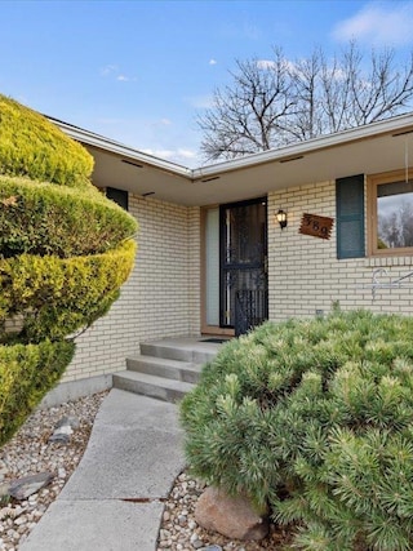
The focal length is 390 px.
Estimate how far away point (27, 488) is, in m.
2.624
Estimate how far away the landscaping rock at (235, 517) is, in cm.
208.0
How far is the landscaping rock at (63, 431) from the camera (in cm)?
358.9
